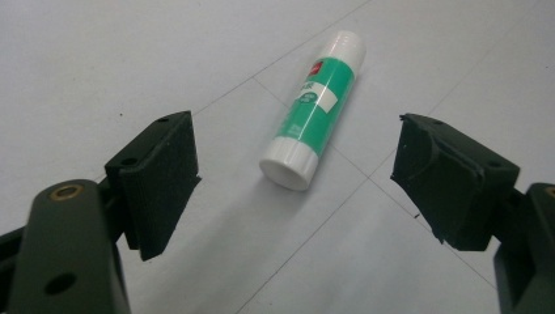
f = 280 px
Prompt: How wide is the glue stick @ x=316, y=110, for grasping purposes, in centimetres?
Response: 2.3 centimetres.

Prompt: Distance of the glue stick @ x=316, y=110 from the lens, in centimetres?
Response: 13.7 centimetres.

